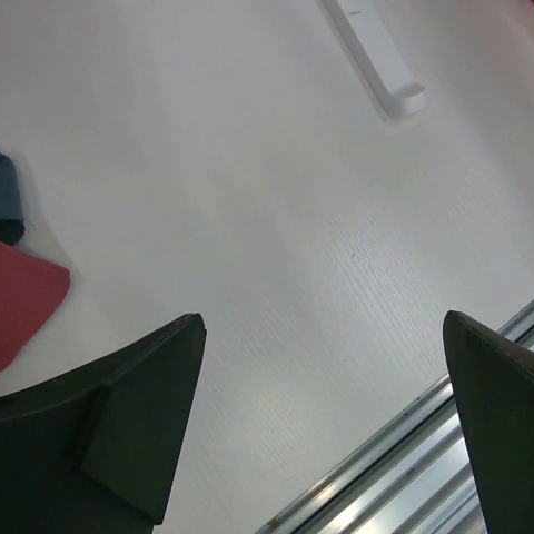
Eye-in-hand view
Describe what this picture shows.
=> Two dark gripper fingers are above a pale surface, with red and dark blue items at the left, a long white object at the top and a ridged metal rail at the lower right.
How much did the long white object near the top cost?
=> The photo can't show what it cost.
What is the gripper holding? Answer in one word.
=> Nothing
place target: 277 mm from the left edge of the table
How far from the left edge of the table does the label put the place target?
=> 277 mm
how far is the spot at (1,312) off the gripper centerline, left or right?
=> 7.9 in left or so.
